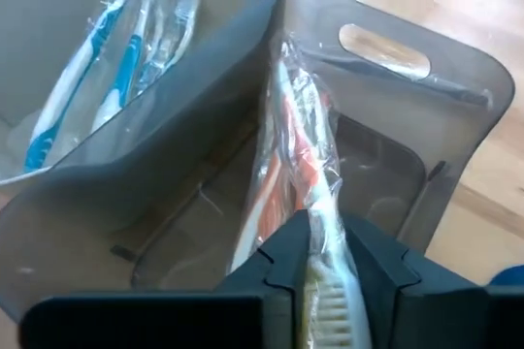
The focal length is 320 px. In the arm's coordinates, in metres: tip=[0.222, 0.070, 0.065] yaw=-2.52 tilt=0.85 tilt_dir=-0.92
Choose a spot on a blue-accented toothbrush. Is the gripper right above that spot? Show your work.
Blue-accented toothbrush: at (76, 69)
Where the gripper would land: (331, 225)
Error right in the picture ≈ -0.136 m
Error up in the picture ≈ 0.097 m
Picture right, in the arm's axes = (cos(yaw), sin(yaw)) = (cos(-2.52), sin(-2.52)) = (-0.813, -0.582)
Picture up, in the arm's axes = (-sin(yaw), cos(yaw)) = (0.582, -0.813)
Move = error right × picture right + error up × picture up = -0.136 × (-0.813, -0.582) + 0.097 × (0.582, -0.813) = (0.167, 0.000) m
Target = tip + move = (0.222, 0.070) + (0.167, 0.000) = (0.389, 0.070) m
Distance to move = √(0.167² + 0.000²) = 0.167 m
Lined up (within 0.02 m)? 0.167 ≥ 0.02, so no
